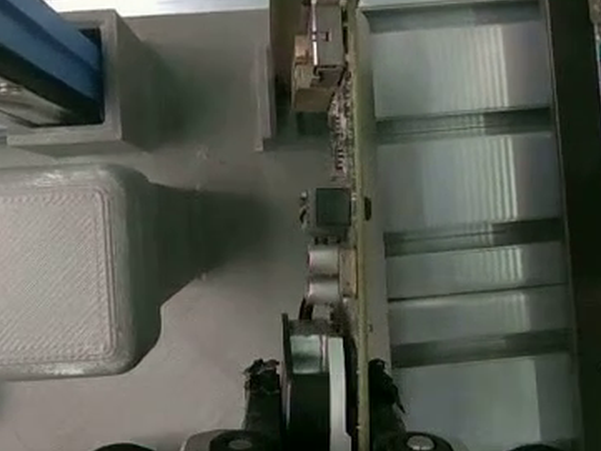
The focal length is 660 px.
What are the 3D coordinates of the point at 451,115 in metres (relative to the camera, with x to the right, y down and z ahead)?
(0.054, -0.039, 0.234)

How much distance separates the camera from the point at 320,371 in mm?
127

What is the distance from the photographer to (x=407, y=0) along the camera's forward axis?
23.2 cm

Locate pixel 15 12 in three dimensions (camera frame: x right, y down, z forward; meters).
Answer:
(-0.057, -0.043, 0.128)

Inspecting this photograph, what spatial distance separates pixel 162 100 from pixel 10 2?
0.101 meters

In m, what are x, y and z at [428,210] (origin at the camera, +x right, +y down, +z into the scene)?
(0.046, -0.006, 0.235)

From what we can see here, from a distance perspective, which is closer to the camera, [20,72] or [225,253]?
[20,72]

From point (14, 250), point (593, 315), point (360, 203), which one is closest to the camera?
point (14, 250)

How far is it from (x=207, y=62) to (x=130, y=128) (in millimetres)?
44

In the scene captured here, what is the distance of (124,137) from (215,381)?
9.2cm

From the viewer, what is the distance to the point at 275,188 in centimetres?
22.8

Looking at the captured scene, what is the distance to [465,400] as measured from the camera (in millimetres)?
238

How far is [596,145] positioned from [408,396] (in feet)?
0.354

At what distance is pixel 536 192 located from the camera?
0.771ft

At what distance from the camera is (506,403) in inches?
9.38

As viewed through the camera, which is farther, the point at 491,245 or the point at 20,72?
the point at 491,245

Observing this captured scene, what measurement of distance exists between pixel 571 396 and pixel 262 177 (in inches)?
5.23

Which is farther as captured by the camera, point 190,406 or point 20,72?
point 190,406

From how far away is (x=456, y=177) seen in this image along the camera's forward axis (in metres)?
0.235

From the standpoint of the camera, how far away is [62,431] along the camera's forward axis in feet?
0.746

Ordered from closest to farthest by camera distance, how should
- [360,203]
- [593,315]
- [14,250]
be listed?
1. [14,250]
2. [360,203]
3. [593,315]

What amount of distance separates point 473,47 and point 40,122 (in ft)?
0.488

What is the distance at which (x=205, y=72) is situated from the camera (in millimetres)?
226
